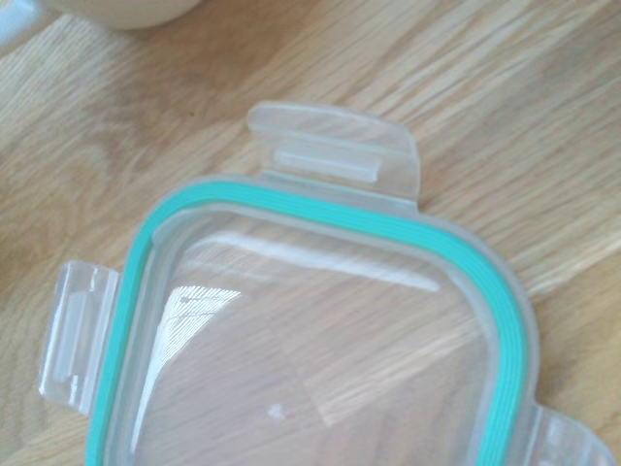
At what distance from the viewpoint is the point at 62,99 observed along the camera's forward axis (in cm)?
21.3

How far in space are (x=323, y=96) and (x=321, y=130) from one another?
0.01 m

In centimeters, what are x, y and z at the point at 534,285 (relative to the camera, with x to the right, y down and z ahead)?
(5.6, 1.3, 15.2)

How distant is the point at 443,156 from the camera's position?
0.531 ft

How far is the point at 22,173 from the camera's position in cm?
21.9

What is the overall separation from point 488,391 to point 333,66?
102 mm

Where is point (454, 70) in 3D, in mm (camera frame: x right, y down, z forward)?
(38, -46, 162)

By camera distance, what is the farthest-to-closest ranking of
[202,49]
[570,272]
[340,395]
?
[202,49], [340,395], [570,272]

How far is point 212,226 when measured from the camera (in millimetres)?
187

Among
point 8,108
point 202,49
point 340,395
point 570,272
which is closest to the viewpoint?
point 570,272

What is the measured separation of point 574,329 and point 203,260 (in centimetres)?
11.1

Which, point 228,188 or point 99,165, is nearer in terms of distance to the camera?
point 228,188

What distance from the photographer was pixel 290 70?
0.590 feet

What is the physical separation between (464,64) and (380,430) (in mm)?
105

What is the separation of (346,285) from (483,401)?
48mm

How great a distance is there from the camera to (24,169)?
0.718 feet

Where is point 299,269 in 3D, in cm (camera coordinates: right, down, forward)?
(-0.6, 1.0, 17.6)

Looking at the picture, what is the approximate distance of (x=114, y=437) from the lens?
0.645 ft

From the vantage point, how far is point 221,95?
0.19 m

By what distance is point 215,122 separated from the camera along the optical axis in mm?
189

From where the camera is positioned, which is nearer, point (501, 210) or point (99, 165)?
point (501, 210)

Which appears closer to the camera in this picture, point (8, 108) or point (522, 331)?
point (522, 331)

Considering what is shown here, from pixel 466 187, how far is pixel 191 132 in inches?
3.58
